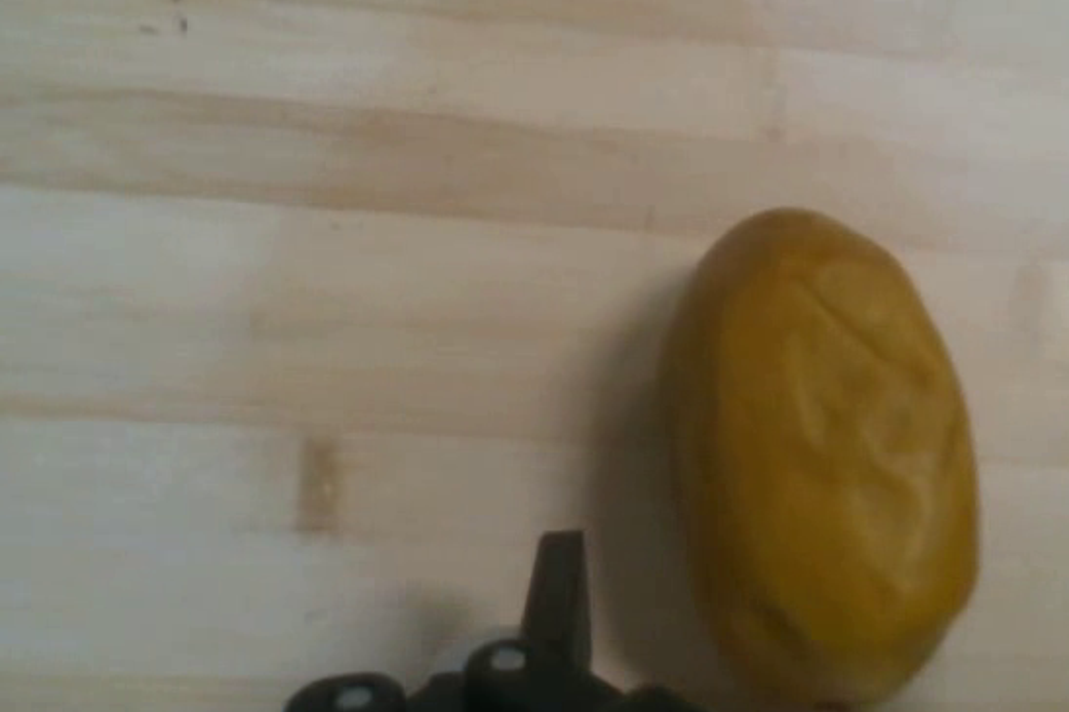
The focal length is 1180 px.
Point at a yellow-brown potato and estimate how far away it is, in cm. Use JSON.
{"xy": [812, 396], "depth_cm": 20.1}
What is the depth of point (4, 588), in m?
0.220
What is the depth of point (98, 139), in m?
0.241
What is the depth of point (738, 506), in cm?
19.9
